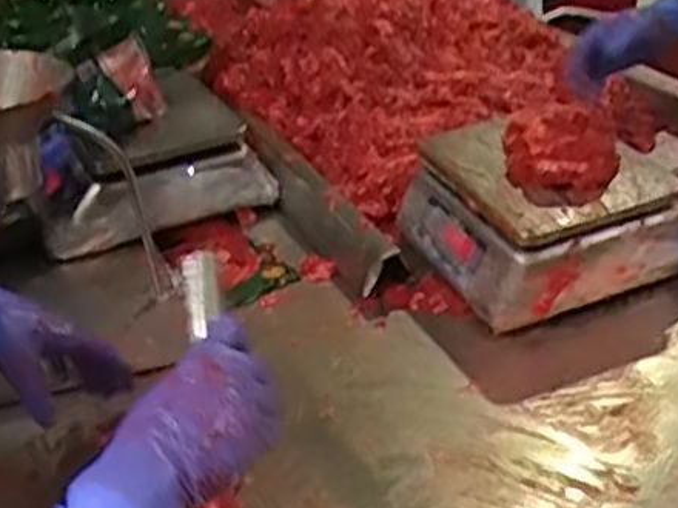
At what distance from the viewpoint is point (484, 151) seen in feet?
3.321

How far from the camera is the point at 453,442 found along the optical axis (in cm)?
80.1

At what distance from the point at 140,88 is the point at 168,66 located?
0.617ft

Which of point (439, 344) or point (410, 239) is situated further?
point (410, 239)

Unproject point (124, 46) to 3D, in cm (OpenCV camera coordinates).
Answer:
(-23.2, -22.4, 104.3)

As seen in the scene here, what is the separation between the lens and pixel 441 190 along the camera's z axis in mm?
997

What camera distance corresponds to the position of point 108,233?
3.491ft

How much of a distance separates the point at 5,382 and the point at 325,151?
1.616ft

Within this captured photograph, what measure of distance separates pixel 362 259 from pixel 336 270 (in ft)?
0.124

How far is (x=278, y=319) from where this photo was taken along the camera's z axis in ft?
3.146

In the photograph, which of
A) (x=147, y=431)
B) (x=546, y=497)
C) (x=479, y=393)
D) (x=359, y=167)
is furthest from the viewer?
(x=359, y=167)

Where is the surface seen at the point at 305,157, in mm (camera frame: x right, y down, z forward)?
(-40, -116, 1167)

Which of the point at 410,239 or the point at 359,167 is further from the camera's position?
the point at 359,167

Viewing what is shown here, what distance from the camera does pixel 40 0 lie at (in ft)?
4.521

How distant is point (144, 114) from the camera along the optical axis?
1099 mm

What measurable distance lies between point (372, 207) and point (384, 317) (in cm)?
18.3

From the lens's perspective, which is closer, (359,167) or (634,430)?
(634,430)

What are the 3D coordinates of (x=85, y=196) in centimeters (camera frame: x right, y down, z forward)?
(-27.7, -6.3, 104.9)

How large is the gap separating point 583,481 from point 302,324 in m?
0.317

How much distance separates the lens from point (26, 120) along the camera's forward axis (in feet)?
2.729

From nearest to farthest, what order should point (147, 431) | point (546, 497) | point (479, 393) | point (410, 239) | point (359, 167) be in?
point (147, 431) → point (546, 497) → point (479, 393) → point (410, 239) → point (359, 167)

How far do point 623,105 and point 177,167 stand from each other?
600 mm

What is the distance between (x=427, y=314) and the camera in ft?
3.171
